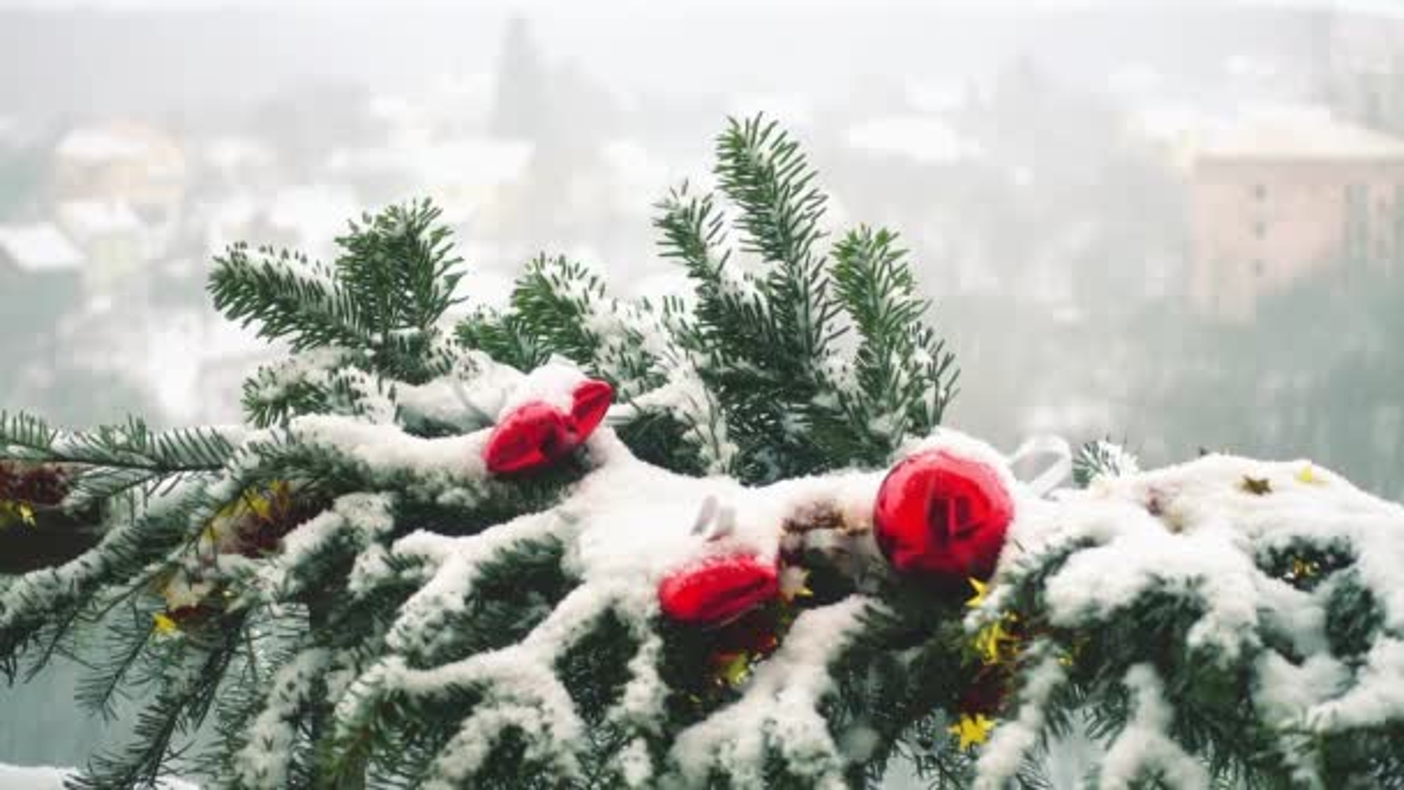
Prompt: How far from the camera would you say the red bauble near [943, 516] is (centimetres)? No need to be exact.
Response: 86 centimetres

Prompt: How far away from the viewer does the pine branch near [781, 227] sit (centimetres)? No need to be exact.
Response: 88 centimetres

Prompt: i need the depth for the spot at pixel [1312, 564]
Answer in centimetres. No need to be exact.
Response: 85 centimetres

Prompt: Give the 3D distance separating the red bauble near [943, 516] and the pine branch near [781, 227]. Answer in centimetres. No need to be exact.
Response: 15 centimetres

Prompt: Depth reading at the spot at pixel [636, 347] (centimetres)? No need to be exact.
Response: 89 centimetres

